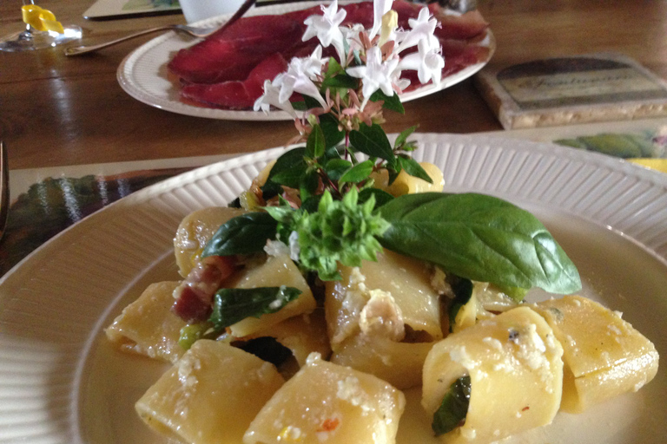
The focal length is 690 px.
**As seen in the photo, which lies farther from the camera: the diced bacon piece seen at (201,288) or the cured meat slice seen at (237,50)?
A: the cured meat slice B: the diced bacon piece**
A

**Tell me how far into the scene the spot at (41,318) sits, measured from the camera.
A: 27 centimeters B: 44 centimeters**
A

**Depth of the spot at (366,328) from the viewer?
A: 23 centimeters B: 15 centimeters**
A

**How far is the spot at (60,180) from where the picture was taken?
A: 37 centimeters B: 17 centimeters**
A

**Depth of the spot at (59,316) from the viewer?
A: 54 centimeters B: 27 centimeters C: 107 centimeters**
B

